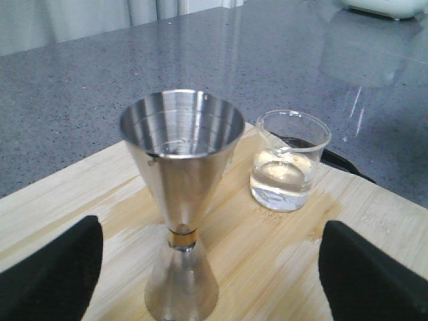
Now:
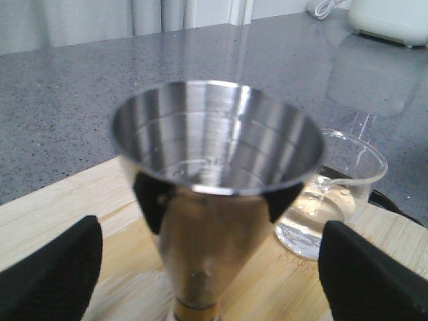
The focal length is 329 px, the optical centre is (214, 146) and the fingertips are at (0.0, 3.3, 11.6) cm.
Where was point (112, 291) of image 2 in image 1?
[127, 238]
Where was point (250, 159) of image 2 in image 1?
[207, 137]
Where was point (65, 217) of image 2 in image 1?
[87, 188]
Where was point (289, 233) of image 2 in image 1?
[265, 194]
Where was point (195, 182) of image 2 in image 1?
[172, 154]
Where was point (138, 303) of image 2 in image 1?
[146, 246]
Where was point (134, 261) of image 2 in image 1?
[142, 218]
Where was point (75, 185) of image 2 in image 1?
[92, 164]
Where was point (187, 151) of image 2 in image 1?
[168, 135]
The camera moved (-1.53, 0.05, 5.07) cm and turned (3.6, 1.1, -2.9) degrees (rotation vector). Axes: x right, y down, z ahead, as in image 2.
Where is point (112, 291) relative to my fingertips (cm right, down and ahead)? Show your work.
Match in image 1: (127, 238)
Lens distortion: small
Corrected for the turn = (127, 238) rotated by (-3.6, -1.1, 2.9) degrees = (113, 256)
Parallax in y = 256 - 291 = -35 px
Pixels from centre = 256 - 146 = 110 px
Depth = (focal length × move down - pixels from centre × move ahead) / parallax = (329 × 0.05 - 110 × 5.07) / (-35) = (16.45 - 557.7) / (-35) = -541.25 / (-35) = 15.5 cm
Right of the camera = (x - centre x) × depth / focal length = (112 - 214) × 15.5 / 329 = -4.8 cm
Down from the camera = (y - centre y) × depth / focal length = (291 - 146) × 15.5 / 329 = 6.8 cm
Offset = (right, down, depth) - fingertips = (-4.8, 6.8, 15.5) - (0.0, 3.3, 11.6) = (-4.8, 3.5, 3.9) cm
Would the fingertips close on that exact spot? no
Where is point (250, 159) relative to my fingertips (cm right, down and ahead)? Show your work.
Match in image 1: (207, 137)
Lens distortion: small
Corrected for the turn = (207, 137) rotated by (-3.6, -1.1, 2.9) degrees = (201, 157)
Parallax in x = 201 - 250 = -49 px
Pixels from centre = 201 - 214 = -13 px
Depth = (focal length × move right - pixels from centre × move ahead) / parallax = (329 × (-1.53) - (-13) × 5.07) / (-49) = (-503.37 - (-65.91)) / (-49) = -437.46 / (-49) = 8.9 cm
Right of the camera = (x - centre x) × depth / focal length = (250 - 214) × 8.9 / 329 = 1.0 cm
Down from the camera = (y - centre y) × depth / focal length = (159 - 146) × 8.9 / 329 = 0.4 cm
Offset = (right, down, depth) - fingertips = (1.0, 0.4, 8.9) - (0.0, 3.3, 11.6) = (1.0, -2.9, -2.7) cm
Would the fingertips close on that exact spot? no
